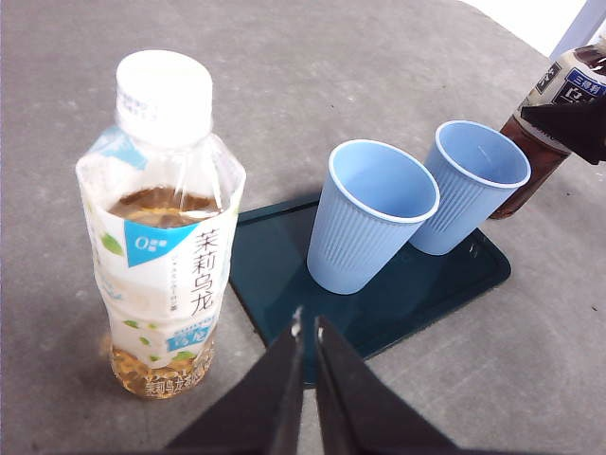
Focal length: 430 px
how far is the dark bottle off the gripper line vertically in the hand cam
(in cm)
up 6.2 centimetres
The dark bottle sideways from the fingers: how far, in cm?
right 21.8 centimetres
The dark bottle — how far ahead of the fingertips along the approach axis, in cm?
27.3 centimetres
